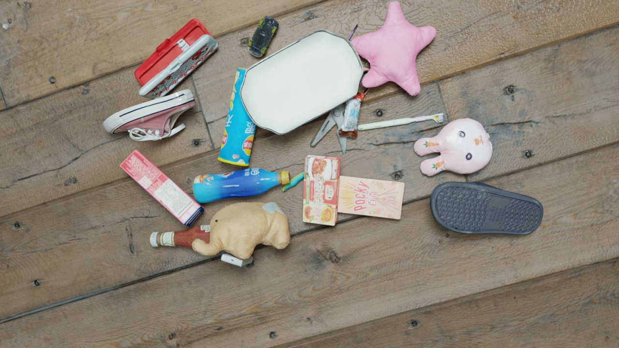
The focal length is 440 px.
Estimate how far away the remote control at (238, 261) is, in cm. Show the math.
Opposite edges: (220, 258), (252, 262)
Physical size parallel to the image plane ≈ 7.3 cm
Size in pixels = sqrt((252 - 220)^2 + (262 - 258)^2) = 32 px
Distance = focal length * physical size / size in pixels = 440 * 7.3 / 32 = 100.4 cm
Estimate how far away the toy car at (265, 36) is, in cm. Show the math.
Opposite edges: (272, 17), (252, 55)
Physical size parallel to the image plane ≈ 9.6 cm
Size in pixels = sqrt((272 - 252)^2 + (55 - 17)^2) = 43 px
Distance = focal length * physical size / size in pixels = 440 * 9.6 / 43 = 98.2 cm
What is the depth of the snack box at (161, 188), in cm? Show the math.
Opposite edges: (127, 157), (196, 218)
Physical size parallel to the image plane ≈ 21.2 cm
Size in pixels = sqrt((196 - 127)^2 + (218 - 157)^2) = 92 px
Distance = focal length * physical size / size in pixels = 440 * 21.2 / 92 = 101.4 cm
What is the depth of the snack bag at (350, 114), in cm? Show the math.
Opposite edges: (358, 92), (349, 136)
Physical size parallel to the image plane ≈ 10.0 cm
Size in pixels = sqrt((358 - 349)^2 + (136 - 92)^2) = 45 px
Distance = focal length * physical size / size in pixels = 440 * 10.0 / 45 = 97.8 cm
